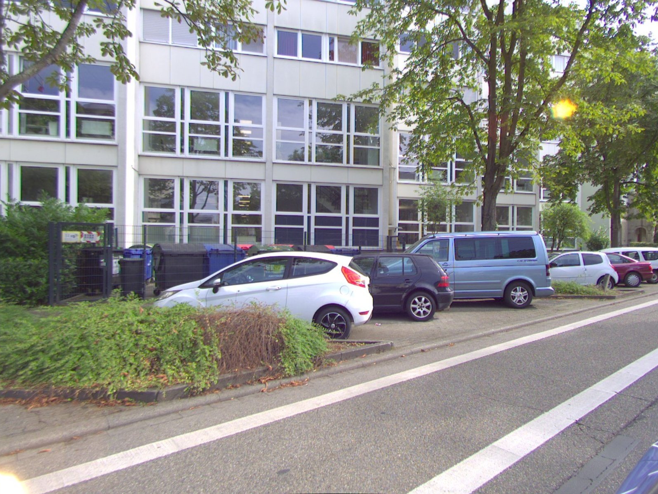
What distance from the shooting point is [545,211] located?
3043cm

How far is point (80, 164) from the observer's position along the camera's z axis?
1507 cm

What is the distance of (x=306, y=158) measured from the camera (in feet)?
60.5

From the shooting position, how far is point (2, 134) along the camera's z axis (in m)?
14.5

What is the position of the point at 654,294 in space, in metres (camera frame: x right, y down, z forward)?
(10.83, 1.53, 13.37)

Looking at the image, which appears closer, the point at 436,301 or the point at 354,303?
the point at 354,303

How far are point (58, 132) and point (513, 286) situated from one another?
1634cm

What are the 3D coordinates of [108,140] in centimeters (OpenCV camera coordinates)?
(-815, -379, 1525)

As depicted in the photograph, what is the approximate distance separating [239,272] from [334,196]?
15.5 metres

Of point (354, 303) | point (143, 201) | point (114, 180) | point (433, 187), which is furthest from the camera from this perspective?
point (433, 187)

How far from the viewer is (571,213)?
92.6 ft

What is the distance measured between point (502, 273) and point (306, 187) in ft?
40.2

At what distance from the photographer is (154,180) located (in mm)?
19590

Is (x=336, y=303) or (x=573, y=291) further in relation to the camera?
(x=573, y=291)

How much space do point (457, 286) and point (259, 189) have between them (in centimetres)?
1219

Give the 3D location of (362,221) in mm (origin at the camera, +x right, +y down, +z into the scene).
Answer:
(1562, -1161, 19048)

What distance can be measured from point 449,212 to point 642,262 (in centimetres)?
991

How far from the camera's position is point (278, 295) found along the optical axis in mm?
6671

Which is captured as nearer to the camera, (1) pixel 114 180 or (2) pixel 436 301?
(2) pixel 436 301

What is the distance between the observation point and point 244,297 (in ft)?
22.0

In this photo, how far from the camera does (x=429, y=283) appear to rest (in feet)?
28.3

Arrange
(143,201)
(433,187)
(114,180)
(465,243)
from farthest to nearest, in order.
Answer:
(433,187), (143,201), (114,180), (465,243)

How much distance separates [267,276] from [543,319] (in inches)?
236
